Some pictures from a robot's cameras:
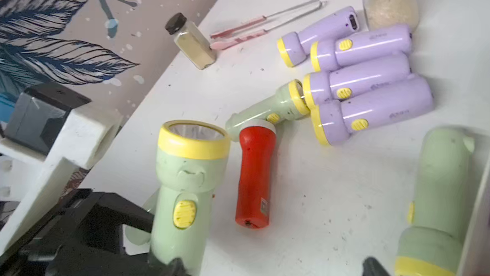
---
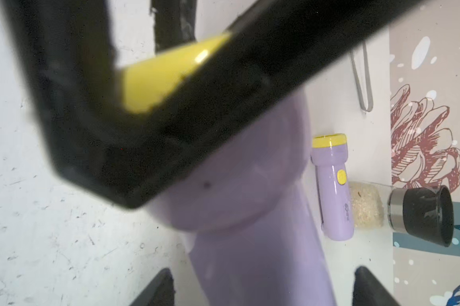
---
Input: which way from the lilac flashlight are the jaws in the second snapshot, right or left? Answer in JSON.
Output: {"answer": "left"}
